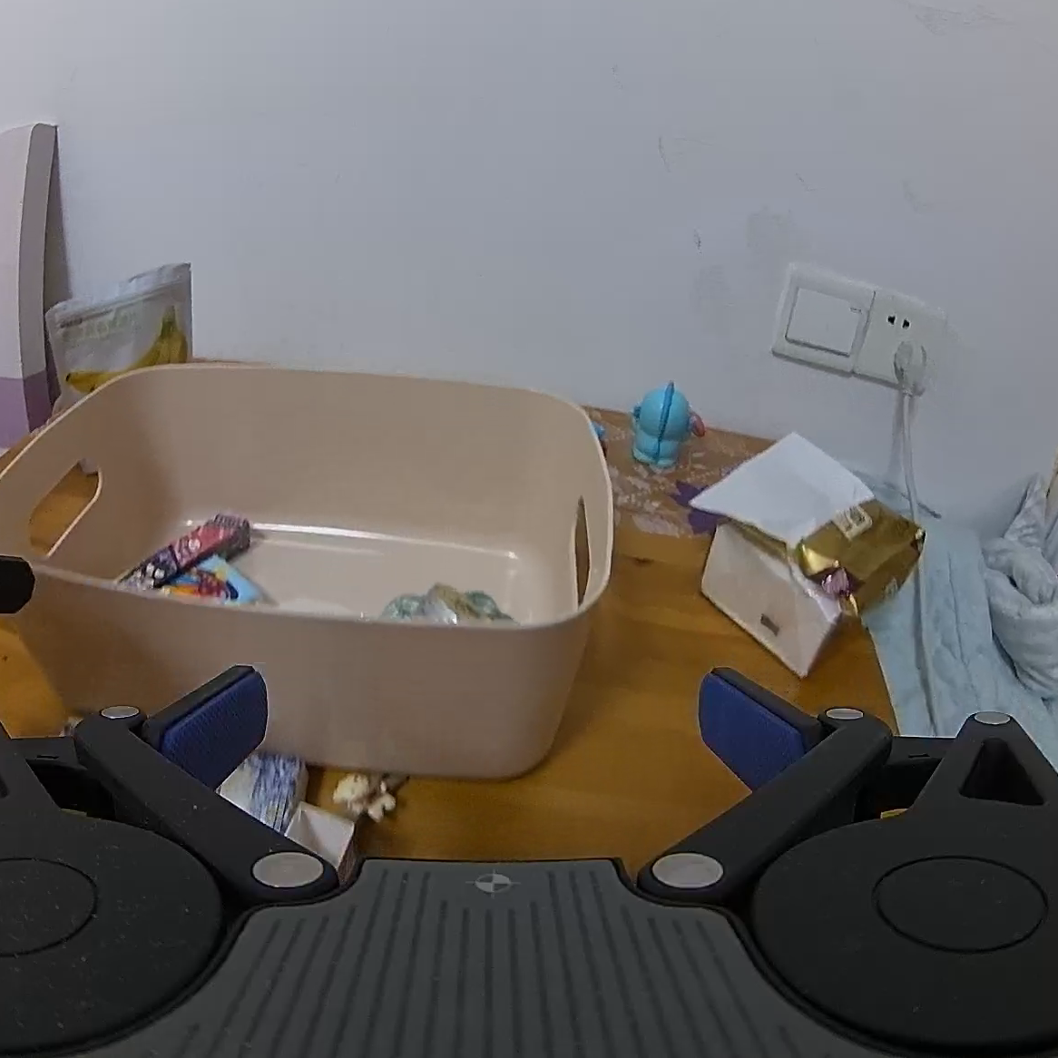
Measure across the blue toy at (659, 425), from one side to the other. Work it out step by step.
True size: about 5.1 cm
Edge pixels: (637, 405), (681, 445)
Size in the image = sqrt((681 - 637)^2 + (445 - 405)^2) = 59 px
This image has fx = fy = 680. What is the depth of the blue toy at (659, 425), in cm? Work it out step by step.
Distance = focal length * true size / size in the image = 680 * 5.1 / 59 = 58.8 cm
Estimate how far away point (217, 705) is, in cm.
10.6
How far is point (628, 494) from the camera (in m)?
0.529
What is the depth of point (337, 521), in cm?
44.1
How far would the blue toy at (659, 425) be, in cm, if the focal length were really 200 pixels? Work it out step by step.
Distance = focal length * true size / size in the image = 200 * 5.1 / 59 = 17.3 cm
